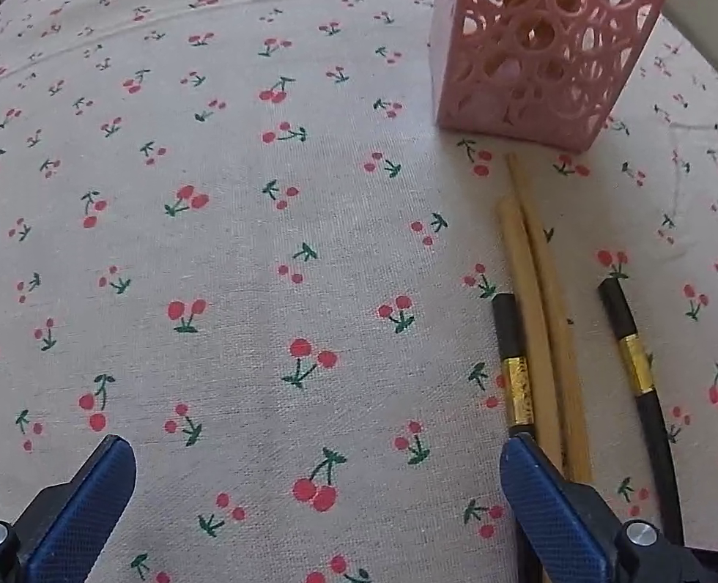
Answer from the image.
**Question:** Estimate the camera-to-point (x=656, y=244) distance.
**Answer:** 0.156 meters

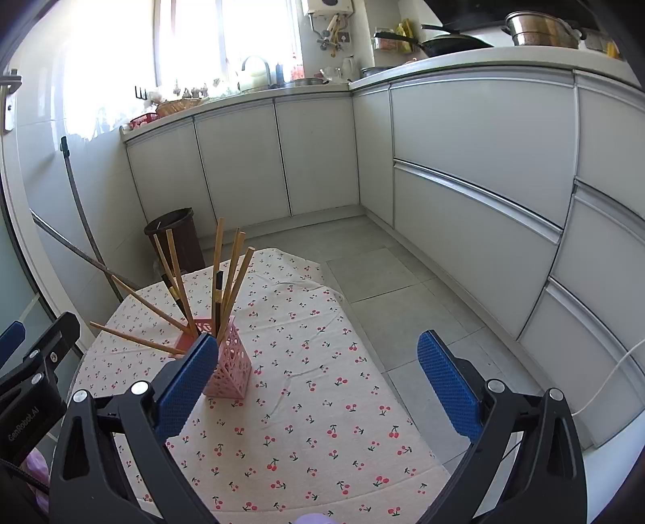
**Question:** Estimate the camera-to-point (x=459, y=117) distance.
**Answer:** 0.507 meters

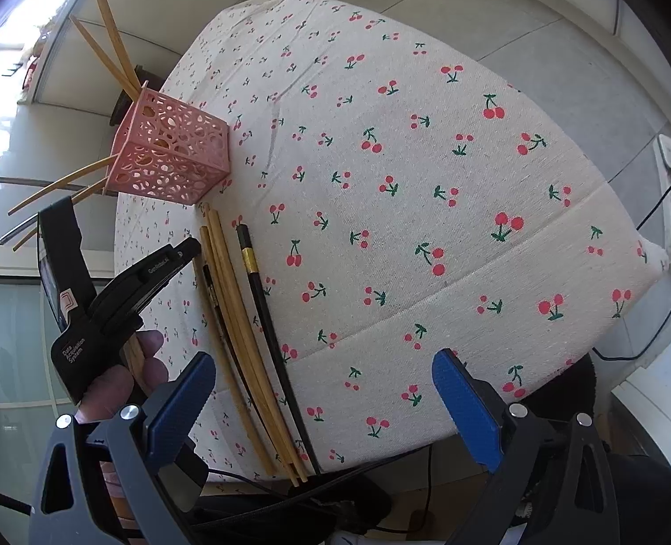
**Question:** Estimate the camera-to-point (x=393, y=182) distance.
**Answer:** 0.144 meters

